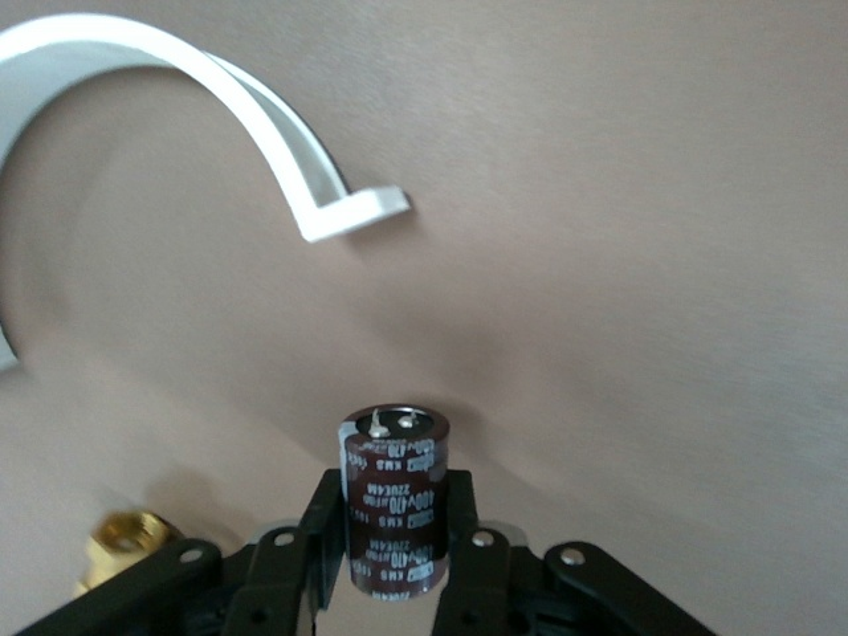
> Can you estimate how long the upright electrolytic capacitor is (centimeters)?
5.2 cm
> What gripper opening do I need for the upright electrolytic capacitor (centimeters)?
2.7 cm
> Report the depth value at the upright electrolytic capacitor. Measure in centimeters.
13.2 cm
